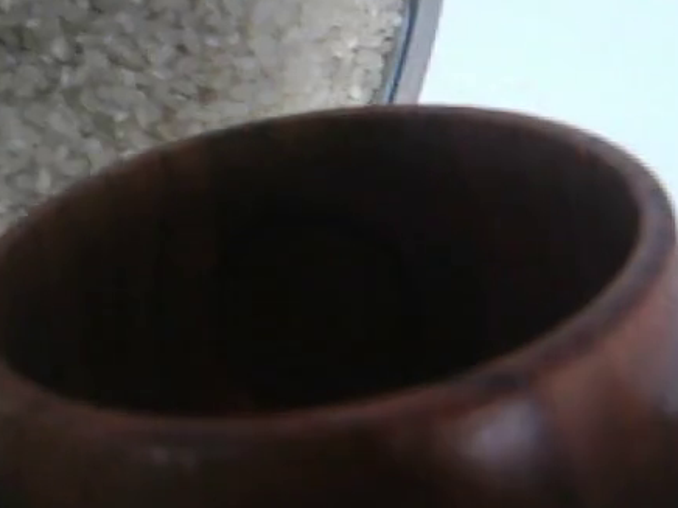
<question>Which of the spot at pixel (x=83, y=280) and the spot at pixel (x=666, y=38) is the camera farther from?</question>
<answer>Probably the spot at pixel (x=666, y=38).</answer>
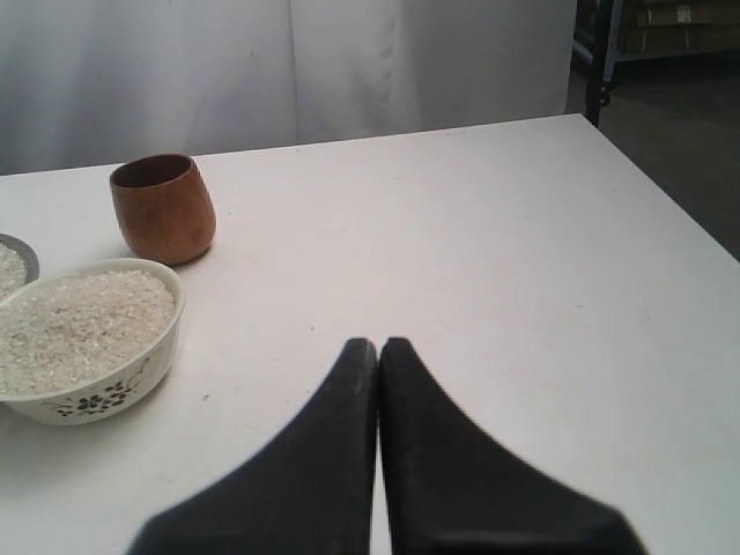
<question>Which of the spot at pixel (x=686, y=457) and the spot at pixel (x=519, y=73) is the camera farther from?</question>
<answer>Probably the spot at pixel (x=519, y=73).</answer>
